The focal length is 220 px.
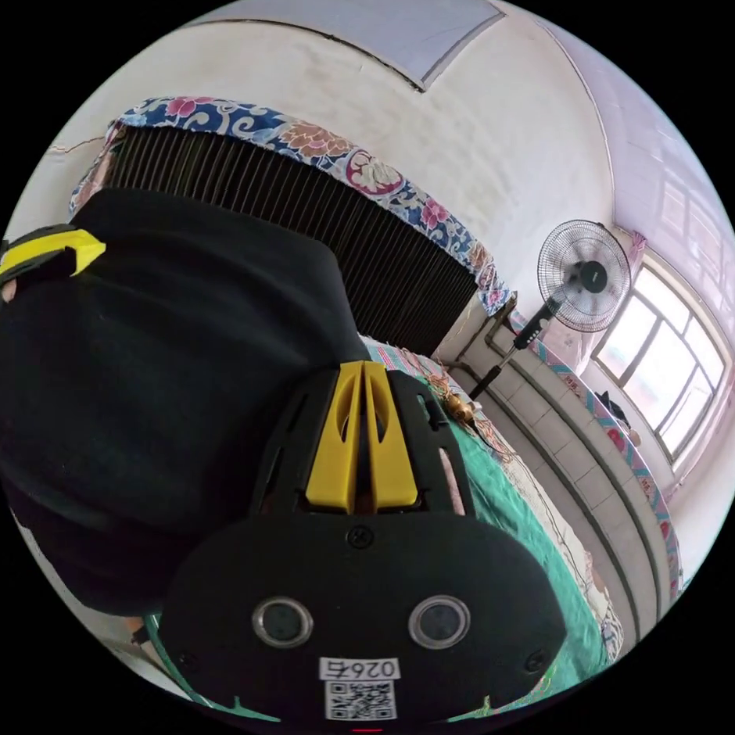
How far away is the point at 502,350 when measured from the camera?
120.3 centimetres

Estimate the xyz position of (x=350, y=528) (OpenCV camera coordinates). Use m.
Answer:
(-0.004, 0.040, 0.046)

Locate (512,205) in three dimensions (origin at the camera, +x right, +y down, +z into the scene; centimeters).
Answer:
(67.9, -75.9, 72.6)

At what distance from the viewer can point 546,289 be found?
2.276 feet

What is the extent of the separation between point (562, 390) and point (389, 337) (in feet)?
3.380

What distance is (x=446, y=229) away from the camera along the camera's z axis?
0.600 m

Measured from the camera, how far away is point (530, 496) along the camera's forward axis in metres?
0.437

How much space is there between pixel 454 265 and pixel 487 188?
15.91 inches

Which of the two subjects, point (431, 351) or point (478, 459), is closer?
point (478, 459)

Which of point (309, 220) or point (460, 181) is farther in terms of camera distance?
point (460, 181)

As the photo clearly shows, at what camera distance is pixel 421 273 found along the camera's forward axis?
2.258ft

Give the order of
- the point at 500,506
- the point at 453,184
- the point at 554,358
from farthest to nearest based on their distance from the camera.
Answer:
the point at 554,358
the point at 453,184
the point at 500,506

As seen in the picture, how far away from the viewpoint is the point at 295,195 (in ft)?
1.269

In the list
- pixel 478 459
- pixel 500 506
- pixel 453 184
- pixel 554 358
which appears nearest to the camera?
pixel 500 506

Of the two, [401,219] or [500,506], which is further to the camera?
[401,219]

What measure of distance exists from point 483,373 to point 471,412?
0.857m

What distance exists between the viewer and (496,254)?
2.937 feet

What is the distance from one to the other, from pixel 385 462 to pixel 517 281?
142.9cm

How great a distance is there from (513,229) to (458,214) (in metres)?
0.408

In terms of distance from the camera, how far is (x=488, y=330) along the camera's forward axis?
49.42 inches

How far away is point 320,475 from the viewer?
6.5cm

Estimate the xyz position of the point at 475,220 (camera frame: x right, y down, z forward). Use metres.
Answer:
(0.451, -0.613, 0.731)

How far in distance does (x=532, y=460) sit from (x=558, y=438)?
207mm
